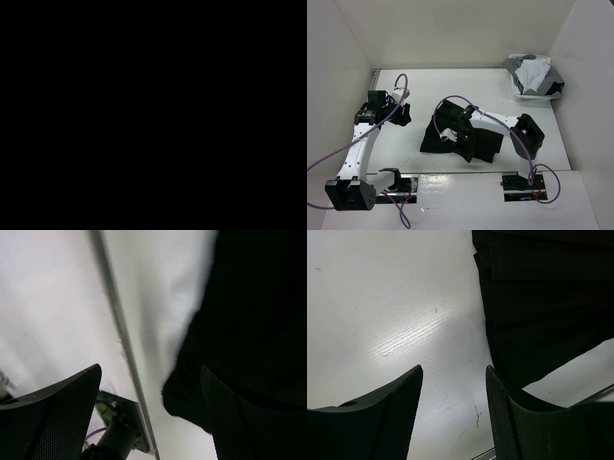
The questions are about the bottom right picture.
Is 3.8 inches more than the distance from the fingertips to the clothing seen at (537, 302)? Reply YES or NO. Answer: NO
